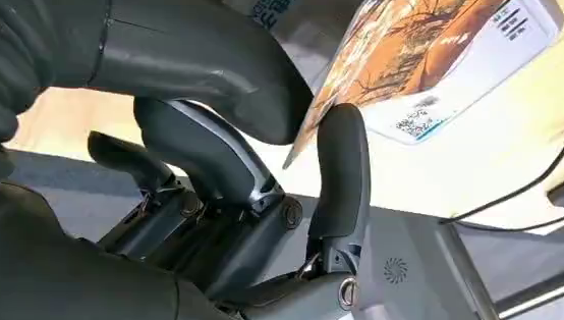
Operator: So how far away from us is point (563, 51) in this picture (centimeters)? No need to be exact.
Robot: 23 centimeters
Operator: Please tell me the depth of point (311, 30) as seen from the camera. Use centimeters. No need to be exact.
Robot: 13 centimeters
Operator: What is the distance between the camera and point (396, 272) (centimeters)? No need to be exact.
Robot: 147 centimeters
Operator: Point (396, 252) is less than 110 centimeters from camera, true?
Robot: no
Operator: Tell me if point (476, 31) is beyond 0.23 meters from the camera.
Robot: no
